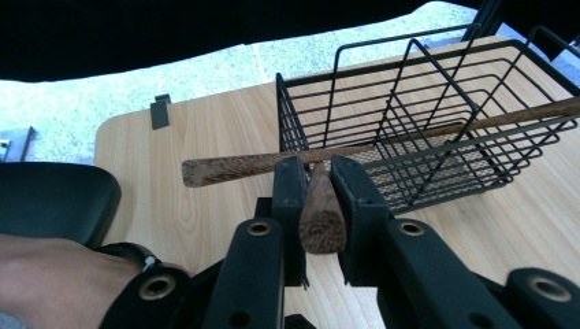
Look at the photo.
Between point x=569, y=255 and point x=84, y=92, the one more in the foreground is point x=569, y=255.
Point x=567, y=207 appears at a camera distance of 292 millimetres.
From the lens, point x=516, y=217 is about 287 millimetres away.
The vector from point x=17, y=204 to point x=569, y=255 has a length of 504 millimetres.
